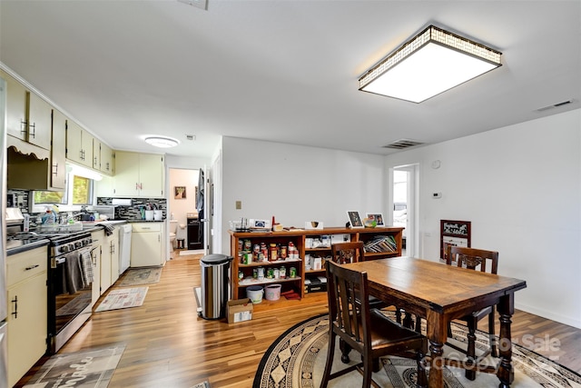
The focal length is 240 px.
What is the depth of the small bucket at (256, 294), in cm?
302.3
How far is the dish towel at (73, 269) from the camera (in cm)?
218.0
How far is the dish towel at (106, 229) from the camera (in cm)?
319.4
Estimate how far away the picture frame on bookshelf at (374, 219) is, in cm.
381.8
